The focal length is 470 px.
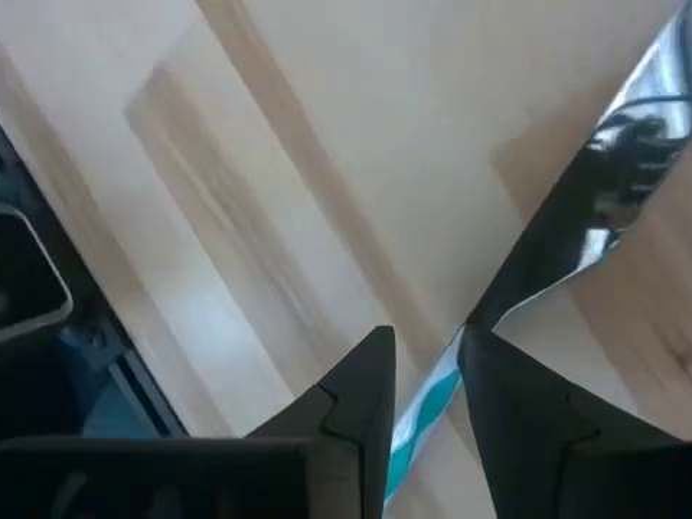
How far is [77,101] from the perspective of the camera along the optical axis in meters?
0.161

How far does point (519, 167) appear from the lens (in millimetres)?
102

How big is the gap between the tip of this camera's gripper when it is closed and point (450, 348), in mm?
14

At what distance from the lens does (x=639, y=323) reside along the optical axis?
0.098 metres

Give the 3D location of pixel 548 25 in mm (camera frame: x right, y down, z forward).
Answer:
(41, -48, 92)

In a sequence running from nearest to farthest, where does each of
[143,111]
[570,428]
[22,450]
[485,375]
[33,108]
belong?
[22,450], [570,428], [485,375], [143,111], [33,108]

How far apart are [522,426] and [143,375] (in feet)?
0.502

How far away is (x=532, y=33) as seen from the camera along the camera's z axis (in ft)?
0.309

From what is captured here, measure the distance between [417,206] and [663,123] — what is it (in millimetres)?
55

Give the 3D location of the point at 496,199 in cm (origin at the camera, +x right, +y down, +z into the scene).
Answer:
(3.5, -1.4, 10.6)

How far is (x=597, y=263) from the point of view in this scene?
98 millimetres

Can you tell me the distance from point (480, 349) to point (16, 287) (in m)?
0.150

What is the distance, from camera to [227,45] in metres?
0.129

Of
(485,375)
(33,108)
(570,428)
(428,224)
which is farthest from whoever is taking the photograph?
(33,108)

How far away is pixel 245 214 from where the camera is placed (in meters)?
0.140

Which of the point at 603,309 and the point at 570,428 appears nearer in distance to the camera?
the point at 570,428

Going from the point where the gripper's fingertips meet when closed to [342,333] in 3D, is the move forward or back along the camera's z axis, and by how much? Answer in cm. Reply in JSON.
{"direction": "forward", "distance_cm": 2.7}

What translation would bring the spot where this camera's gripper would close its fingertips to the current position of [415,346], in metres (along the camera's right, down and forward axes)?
(-0.001, 0.004, 0.017)

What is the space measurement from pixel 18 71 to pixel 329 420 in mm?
177

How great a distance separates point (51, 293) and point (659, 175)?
18.1 cm

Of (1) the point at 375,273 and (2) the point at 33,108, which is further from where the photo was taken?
(2) the point at 33,108

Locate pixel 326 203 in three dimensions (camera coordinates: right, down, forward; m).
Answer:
(-0.005, -0.015, 0.127)

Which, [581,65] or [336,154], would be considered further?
[336,154]

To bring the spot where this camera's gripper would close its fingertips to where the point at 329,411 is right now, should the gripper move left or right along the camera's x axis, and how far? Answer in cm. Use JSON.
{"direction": "left", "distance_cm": 2.2}

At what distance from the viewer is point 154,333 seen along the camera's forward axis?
0.565 feet

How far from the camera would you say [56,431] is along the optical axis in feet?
0.608
